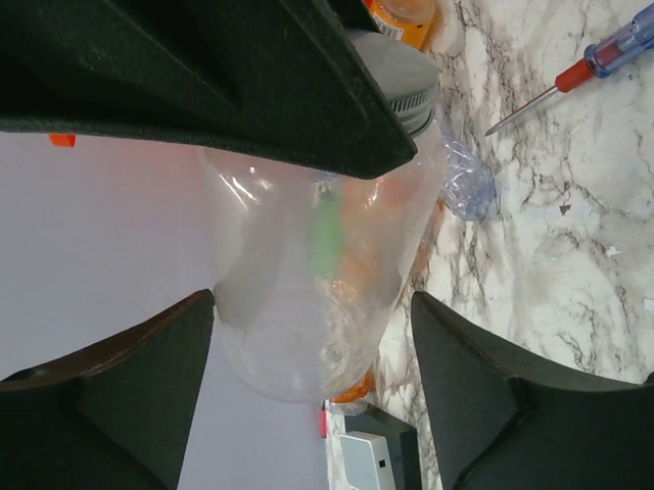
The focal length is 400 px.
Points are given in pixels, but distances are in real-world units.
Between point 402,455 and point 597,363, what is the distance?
0.277 meters

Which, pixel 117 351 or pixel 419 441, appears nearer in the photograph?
pixel 117 351

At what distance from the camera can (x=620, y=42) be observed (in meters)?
0.243

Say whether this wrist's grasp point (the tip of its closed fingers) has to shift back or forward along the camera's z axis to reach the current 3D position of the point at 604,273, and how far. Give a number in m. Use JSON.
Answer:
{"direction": "forward", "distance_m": 0.125}

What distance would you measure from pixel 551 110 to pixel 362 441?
43.6 cm

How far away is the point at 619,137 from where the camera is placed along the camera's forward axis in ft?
0.854

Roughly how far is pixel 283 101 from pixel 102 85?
1.30 inches

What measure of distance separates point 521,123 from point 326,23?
0.314m

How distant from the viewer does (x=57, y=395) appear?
6.3cm

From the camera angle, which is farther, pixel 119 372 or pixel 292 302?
pixel 292 302

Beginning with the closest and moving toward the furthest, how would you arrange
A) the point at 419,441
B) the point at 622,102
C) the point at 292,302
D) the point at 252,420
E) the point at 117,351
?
1. the point at 117,351
2. the point at 292,302
3. the point at 622,102
4. the point at 419,441
5. the point at 252,420

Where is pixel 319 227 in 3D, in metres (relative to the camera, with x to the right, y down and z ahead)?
(-0.003, -0.006, 0.102)

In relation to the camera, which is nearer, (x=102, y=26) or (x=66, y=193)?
(x=102, y=26)

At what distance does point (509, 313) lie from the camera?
0.351 m

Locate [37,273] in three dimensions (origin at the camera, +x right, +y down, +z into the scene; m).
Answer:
(-0.444, 0.035, 0.599)

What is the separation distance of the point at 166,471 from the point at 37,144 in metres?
0.674

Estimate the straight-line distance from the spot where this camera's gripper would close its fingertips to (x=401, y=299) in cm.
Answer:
36.8

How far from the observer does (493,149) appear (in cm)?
35.8

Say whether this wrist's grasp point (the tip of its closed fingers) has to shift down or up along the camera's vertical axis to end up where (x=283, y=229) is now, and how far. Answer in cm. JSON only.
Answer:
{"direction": "up", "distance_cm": 2.4}

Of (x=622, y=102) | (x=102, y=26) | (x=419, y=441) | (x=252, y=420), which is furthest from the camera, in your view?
(x=252, y=420)

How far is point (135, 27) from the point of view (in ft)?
0.213

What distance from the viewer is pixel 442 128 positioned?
1.362ft

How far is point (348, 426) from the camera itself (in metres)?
0.592

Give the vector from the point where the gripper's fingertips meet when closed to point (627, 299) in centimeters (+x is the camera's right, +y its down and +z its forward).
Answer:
(20.3, 1.4, 11.2)

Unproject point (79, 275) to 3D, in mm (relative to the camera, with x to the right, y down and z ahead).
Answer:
(-394, 39, 623)

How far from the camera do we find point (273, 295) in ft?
0.380

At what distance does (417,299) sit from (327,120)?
8.3 centimetres
